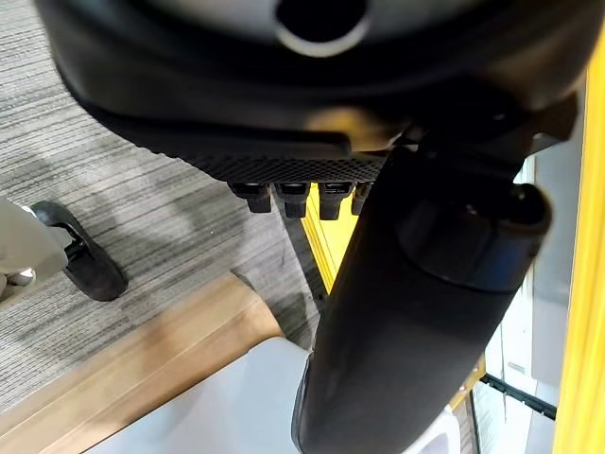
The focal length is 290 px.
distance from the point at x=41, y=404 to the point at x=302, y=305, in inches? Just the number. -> 20.4
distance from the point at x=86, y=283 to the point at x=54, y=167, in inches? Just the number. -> 7.8
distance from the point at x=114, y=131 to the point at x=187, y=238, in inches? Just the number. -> 22.0
